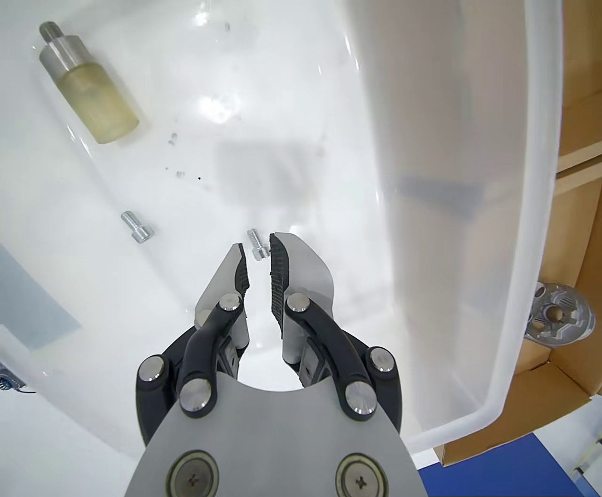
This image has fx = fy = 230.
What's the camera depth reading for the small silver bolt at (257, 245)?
6.7 inches.
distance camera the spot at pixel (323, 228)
6.7 inches.
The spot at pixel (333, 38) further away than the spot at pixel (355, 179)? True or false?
False.
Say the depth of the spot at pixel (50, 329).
7.2 inches.
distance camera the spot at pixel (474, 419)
4.8 inches.
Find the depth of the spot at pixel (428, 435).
5.1 inches.
